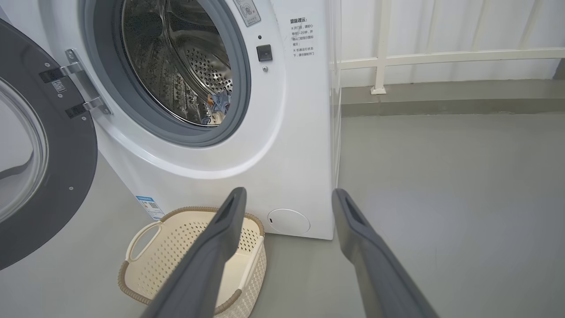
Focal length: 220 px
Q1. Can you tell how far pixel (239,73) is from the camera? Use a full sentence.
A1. From where the picture was taken, pixel (239,73) is about 34.4 centimeters away.

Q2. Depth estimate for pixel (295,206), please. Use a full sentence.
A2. Relative to the camera, pixel (295,206) sits at a depth of 47.0 centimeters.

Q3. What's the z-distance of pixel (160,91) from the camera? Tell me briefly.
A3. Pixel (160,91) appears at a camera distance of 53.8 centimeters.

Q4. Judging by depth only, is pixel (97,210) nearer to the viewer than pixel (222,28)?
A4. no

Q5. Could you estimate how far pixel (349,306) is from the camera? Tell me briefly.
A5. The scene depth at pixel (349,306) is 40.9 centimeters.

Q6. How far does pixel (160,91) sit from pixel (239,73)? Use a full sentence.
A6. The real-world distance between pixel (239,73) and pixel (160,91) is approximately 30.9 centimeters.

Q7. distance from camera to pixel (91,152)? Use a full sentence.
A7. The estimated depth of pixel (91,152) from the camera is 43.3 centimeters.

